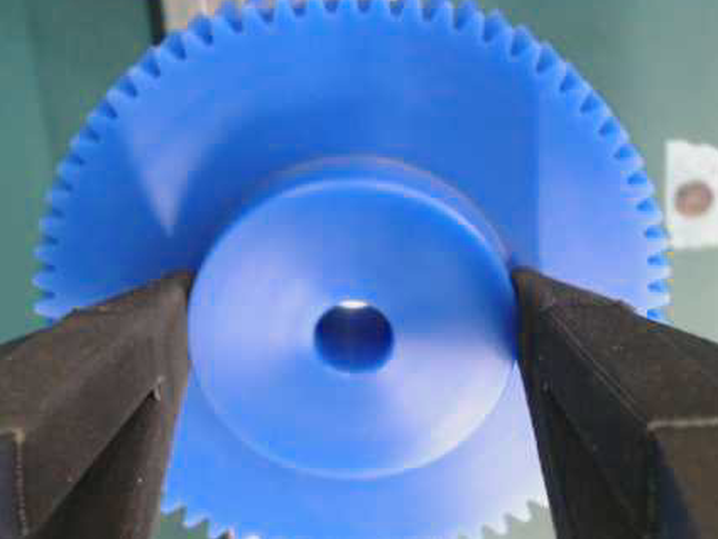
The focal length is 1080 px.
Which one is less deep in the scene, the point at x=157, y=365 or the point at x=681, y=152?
The point at x=157, y=365
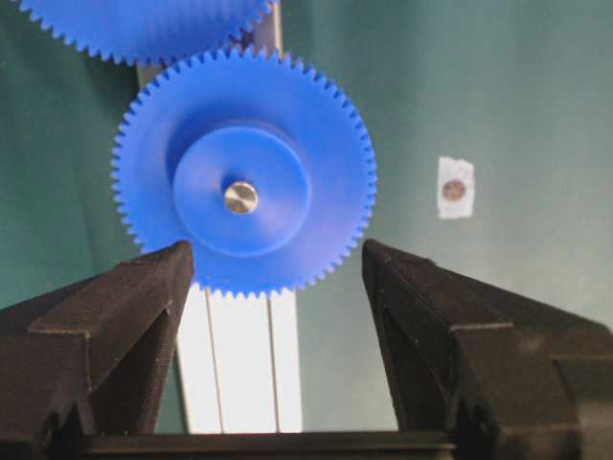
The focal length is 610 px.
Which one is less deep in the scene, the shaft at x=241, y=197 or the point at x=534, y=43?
The shaft at x=241, y=197
